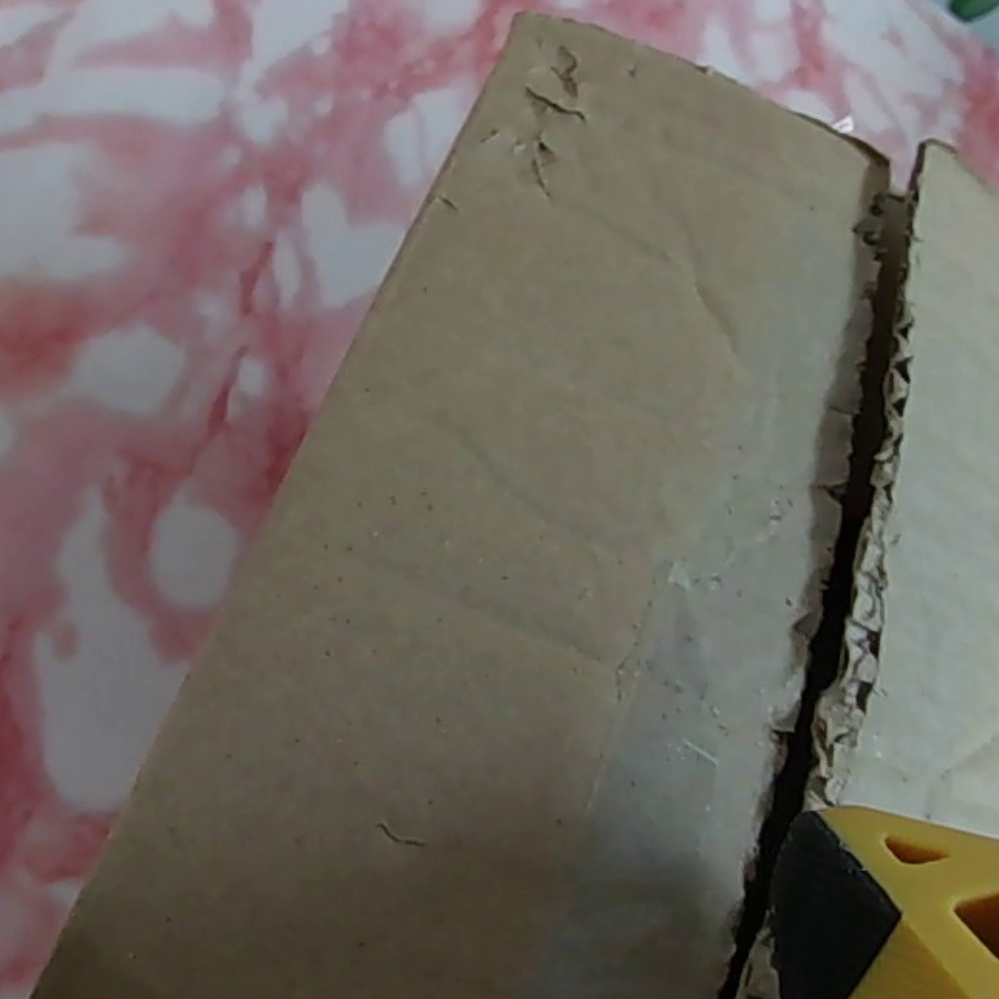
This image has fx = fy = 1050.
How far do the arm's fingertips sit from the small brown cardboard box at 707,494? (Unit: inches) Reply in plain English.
The fingertips are 2.6 inches from the small brown cardboard box at 707,494.

